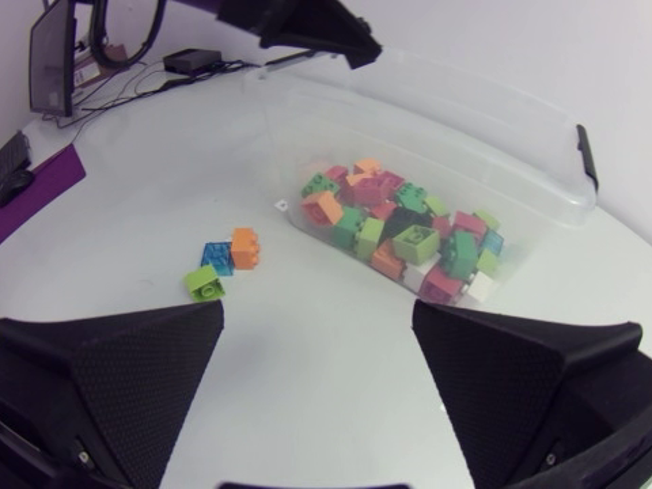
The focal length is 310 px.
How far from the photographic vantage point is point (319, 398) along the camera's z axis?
231mm

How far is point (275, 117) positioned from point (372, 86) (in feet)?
0.508

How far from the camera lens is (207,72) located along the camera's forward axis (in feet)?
2.624

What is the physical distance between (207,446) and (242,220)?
10.10 inches

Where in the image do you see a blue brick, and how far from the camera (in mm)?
(218,258), 304 mm

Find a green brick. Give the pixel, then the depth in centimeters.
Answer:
(203, 281), 27.0 centimeters

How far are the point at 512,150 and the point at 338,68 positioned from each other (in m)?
0.214

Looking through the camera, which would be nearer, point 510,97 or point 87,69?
point 510,97

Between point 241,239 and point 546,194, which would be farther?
point 241,239

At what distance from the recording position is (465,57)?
0.441 meters

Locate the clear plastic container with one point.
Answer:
(512,136)

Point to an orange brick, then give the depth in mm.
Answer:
[245, 247], 298 mm

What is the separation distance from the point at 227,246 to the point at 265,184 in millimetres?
133

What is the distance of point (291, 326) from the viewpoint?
0.275 metres

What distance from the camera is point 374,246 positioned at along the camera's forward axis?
286 mm

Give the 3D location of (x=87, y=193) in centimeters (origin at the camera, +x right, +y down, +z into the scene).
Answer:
(-41.3, -8.3, 41.4)

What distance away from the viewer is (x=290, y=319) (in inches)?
11.04

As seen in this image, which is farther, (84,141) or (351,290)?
(84,141)

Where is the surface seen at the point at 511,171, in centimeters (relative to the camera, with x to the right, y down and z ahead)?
(9.8, -3.7, 13.8)

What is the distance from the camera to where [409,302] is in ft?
0.958

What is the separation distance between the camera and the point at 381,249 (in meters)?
0.282
